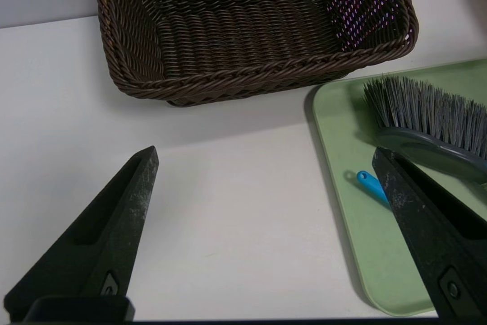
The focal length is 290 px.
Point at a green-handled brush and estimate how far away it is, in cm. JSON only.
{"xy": [437, 127], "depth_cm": 30.8}
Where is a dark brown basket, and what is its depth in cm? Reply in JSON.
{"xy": [197, 51], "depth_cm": 37.3}
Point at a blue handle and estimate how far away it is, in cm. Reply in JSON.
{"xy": [367, 179], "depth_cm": 31.5}
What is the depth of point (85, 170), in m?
0.34
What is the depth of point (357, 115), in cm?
35.9
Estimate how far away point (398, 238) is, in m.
0.32
